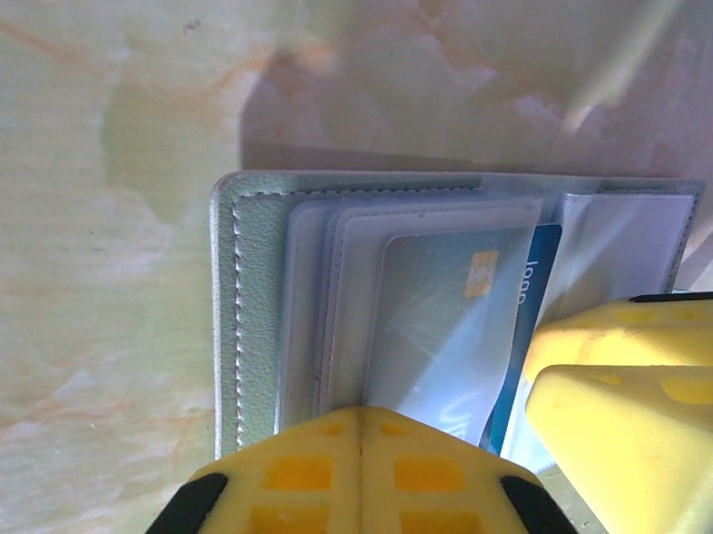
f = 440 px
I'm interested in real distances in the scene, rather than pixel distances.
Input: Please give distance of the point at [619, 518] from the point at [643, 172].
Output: About 10.0 cm
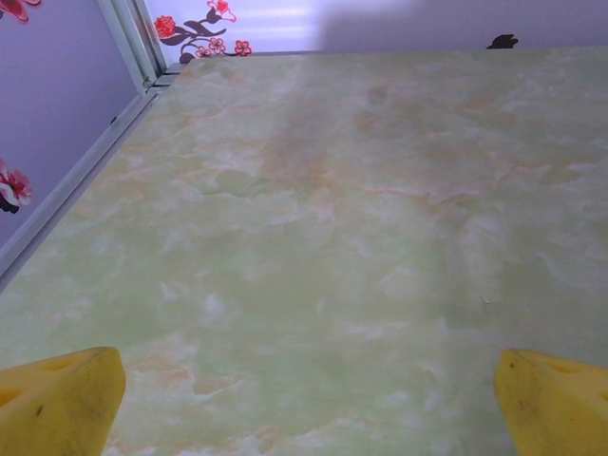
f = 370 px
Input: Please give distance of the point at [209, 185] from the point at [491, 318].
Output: About 19.7 cm
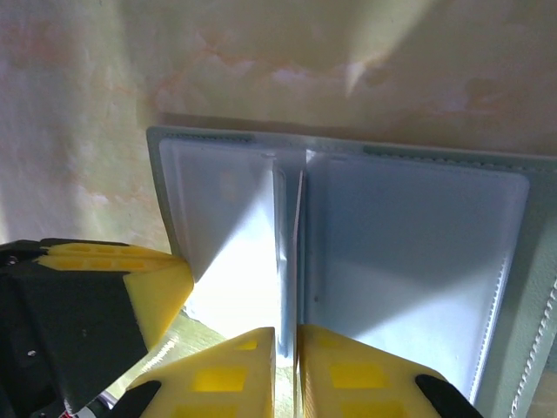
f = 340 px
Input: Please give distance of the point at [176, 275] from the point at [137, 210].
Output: About 5.6 cm
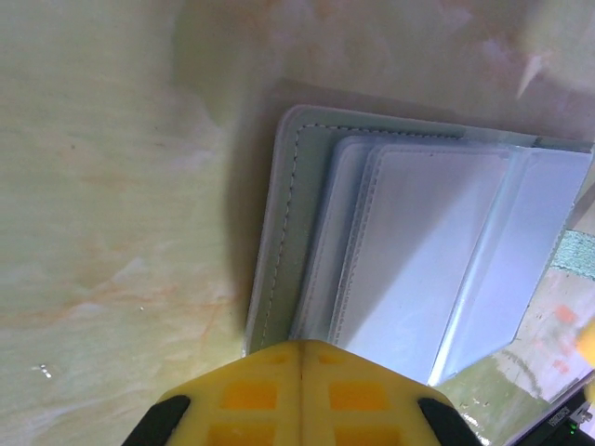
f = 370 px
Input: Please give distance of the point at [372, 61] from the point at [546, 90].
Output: About 8.4 cm
